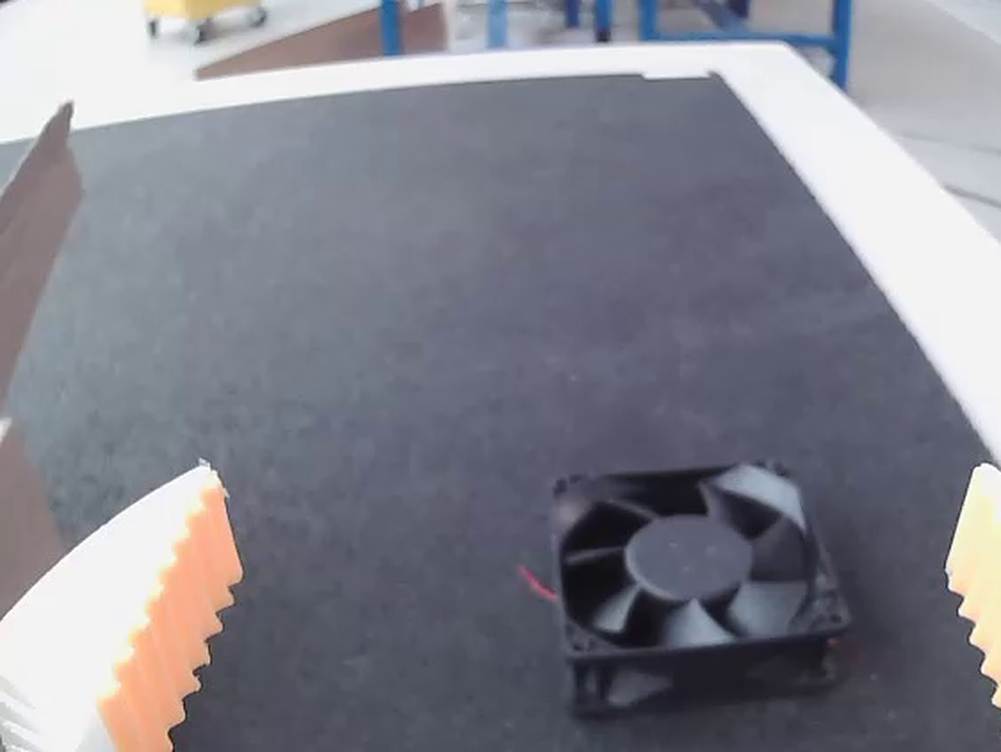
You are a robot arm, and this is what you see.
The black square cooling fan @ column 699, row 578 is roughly 4 inches across.
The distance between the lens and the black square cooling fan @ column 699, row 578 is 13 inches.
